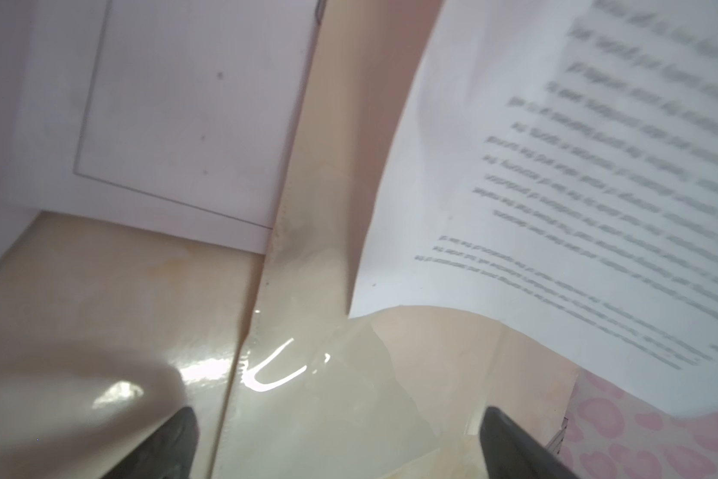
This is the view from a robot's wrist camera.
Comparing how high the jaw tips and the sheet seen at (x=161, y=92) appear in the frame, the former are lower.
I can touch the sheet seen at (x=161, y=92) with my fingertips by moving 4.7 centimeters to the left, 9.0 centimeters up and 2.8 centimeters forward.
